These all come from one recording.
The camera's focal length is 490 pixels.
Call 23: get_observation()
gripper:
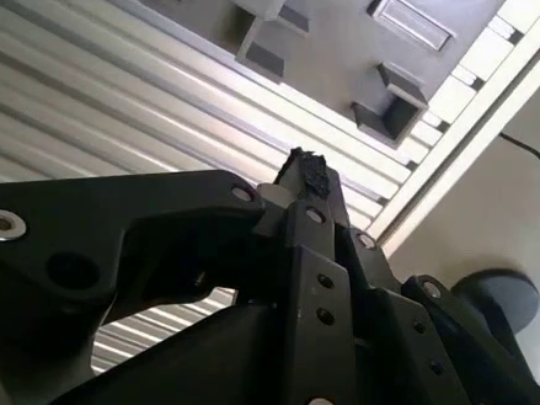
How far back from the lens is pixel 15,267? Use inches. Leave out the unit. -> 2.6
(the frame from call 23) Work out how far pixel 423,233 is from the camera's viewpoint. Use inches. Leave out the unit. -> 54.6
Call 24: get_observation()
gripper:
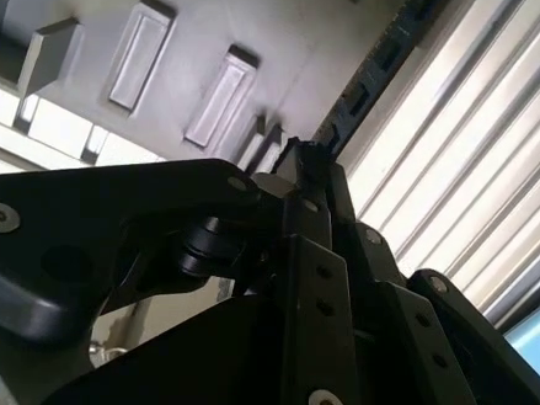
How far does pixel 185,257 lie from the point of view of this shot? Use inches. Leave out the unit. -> 4.1
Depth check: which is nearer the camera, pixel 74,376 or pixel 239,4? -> pixel 74,376
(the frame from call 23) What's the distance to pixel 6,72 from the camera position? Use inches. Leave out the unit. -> 14.2
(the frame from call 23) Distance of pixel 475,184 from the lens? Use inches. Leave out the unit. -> 50.8
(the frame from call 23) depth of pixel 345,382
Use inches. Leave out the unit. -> 2.7
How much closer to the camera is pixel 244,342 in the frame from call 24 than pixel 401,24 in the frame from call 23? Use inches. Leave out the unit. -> 9.3
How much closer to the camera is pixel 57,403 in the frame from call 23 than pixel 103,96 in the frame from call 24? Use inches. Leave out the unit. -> 7.7
